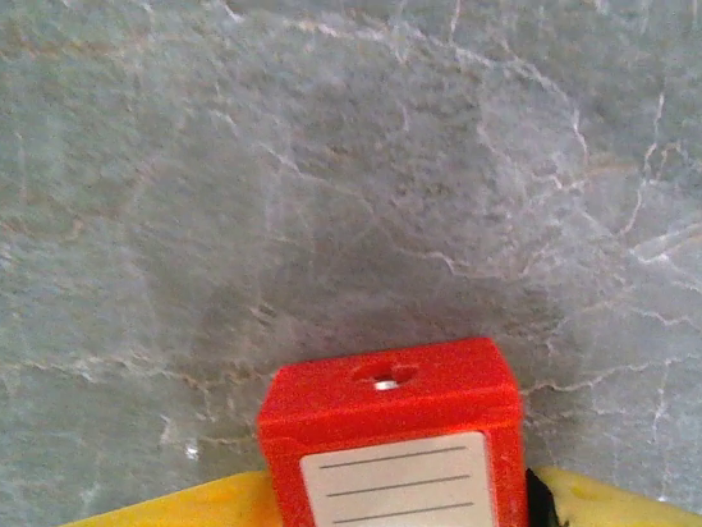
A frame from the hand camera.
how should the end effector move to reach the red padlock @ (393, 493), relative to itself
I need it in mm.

Left by 0 mm, up by 13 mm and back by 13 mm.

